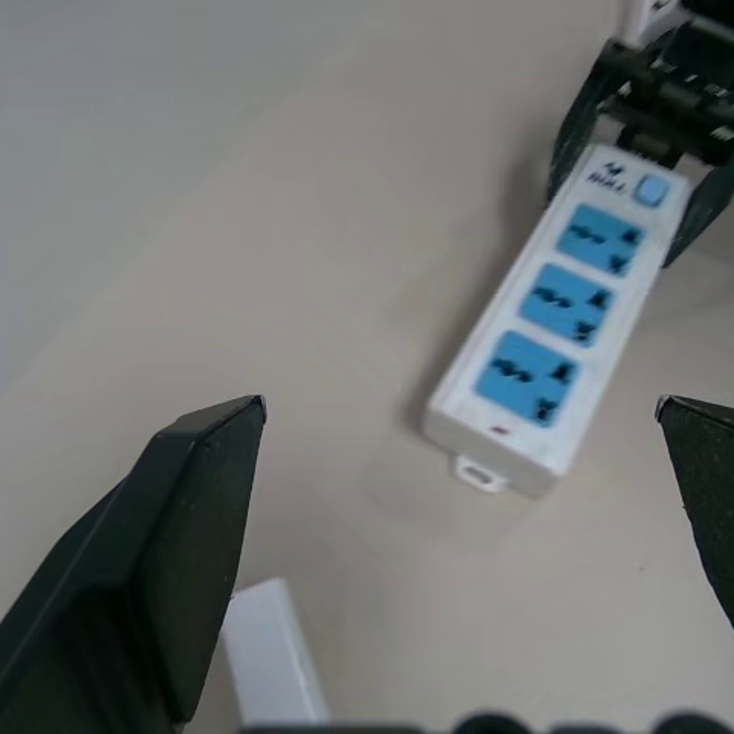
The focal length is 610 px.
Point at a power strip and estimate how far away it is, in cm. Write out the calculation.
Pixel: (511, 409)
Edge pixels: (496, 293), (621, 351)
Span in the image = sqrt((621 - 496)^2 + (351 - 293)^2) = 138 px
Real span ≈ 5.7 cm
Depth = focal length * real span / span in the image = 610 * 5.7 / 138 = 25.2 cm
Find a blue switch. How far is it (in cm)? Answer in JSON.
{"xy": [653, 187], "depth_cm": 28.5}
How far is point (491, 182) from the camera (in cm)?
35.1
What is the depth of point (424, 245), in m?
0.322
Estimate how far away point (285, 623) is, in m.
0.202
